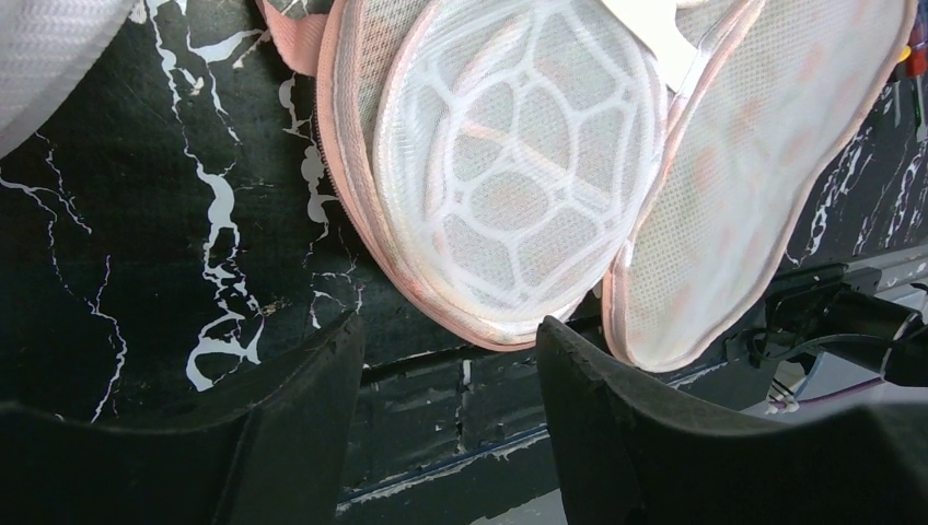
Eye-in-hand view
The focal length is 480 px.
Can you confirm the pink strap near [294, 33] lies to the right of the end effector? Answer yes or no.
no
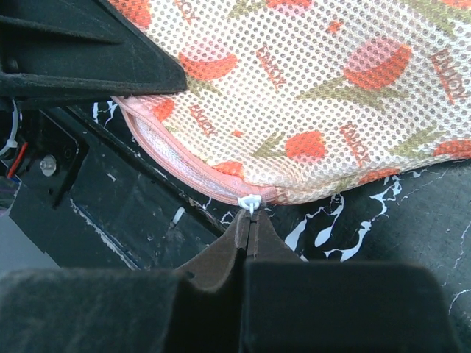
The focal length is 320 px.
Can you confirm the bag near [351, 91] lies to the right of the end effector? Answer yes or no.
yes
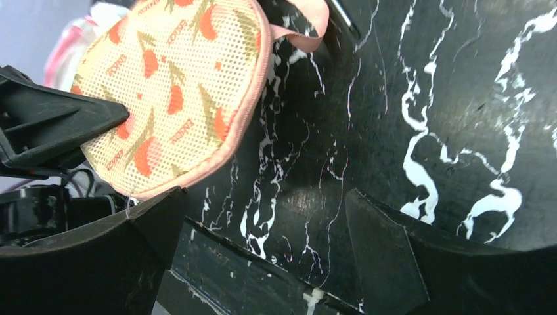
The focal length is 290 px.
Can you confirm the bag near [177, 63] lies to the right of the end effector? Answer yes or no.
no
